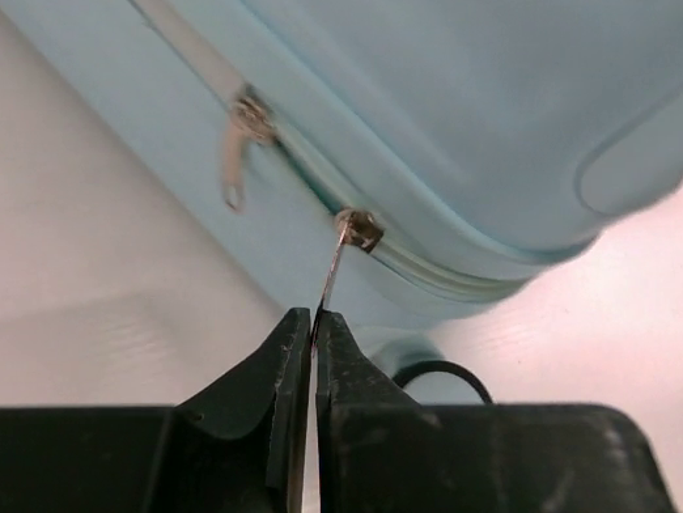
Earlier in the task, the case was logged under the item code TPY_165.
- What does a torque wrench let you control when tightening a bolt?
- How much torque is applied.
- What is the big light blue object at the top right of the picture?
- A zippered case or bag.
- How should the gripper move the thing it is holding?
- Pull gently along the track.
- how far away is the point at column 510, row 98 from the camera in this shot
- Estimated at 116 millimeters.
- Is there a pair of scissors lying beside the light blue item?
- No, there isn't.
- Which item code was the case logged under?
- TPY_165
